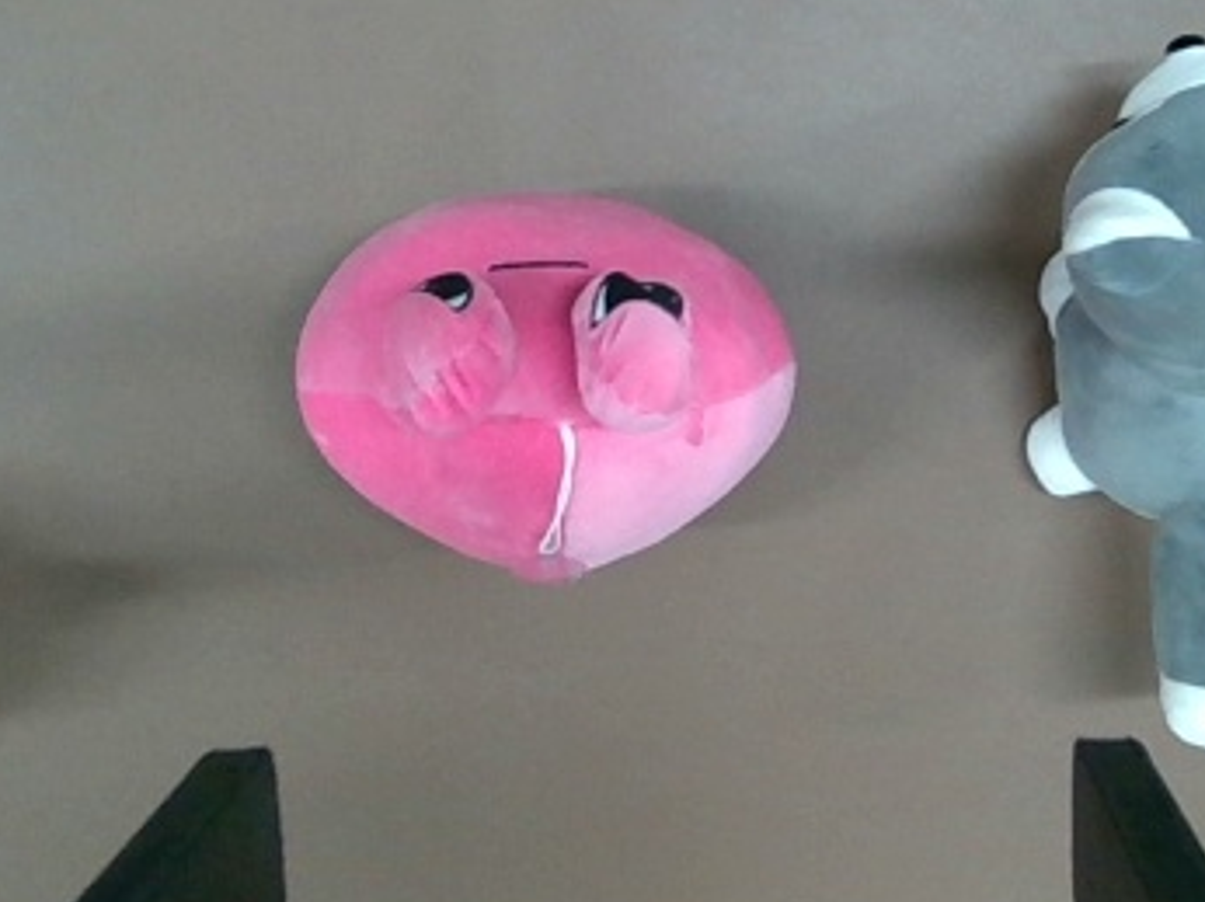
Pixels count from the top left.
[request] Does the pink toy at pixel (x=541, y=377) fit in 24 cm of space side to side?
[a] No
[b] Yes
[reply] b
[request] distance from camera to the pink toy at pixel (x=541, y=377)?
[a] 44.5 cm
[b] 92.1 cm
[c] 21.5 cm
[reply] a
